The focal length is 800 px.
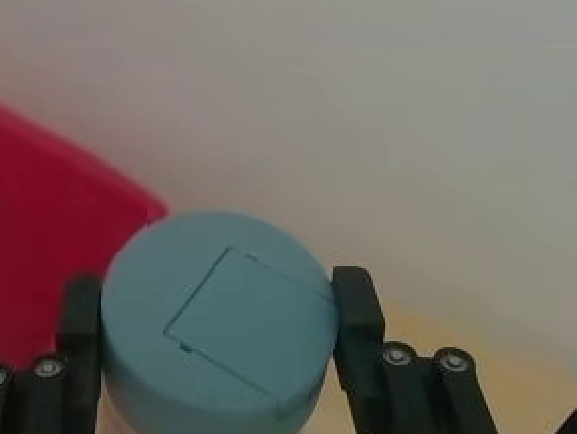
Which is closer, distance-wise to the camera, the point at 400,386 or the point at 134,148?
the point at 400,386

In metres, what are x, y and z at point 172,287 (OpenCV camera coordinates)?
(-0.024, 0.014, 0.161)

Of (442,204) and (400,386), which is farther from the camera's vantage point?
(442,204)

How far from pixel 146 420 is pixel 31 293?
0.289 meters

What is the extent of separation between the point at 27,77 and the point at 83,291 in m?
0.349

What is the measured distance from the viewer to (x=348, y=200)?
0.462m

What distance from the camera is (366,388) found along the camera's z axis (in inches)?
6.07

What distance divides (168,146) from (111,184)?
0.065 metres

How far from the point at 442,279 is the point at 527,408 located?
0.080m

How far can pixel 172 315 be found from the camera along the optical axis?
15.8cm

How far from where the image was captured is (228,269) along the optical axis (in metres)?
0.165

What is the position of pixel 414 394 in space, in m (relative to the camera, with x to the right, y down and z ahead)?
(0.022, 0.031, 0.151)

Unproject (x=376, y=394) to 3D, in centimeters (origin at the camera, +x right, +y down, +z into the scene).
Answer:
(1.5, 3.2, 15.3)

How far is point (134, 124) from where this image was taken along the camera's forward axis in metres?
0.471

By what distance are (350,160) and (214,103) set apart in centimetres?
8.2

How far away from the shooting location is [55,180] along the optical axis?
16.42 inches

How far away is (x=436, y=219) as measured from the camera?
45.8cm

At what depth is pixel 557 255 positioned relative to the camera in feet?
1.492

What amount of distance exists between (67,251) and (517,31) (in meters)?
0.256

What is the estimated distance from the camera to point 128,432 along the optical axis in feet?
0.523

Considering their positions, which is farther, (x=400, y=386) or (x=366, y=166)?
(x=366, y=166)
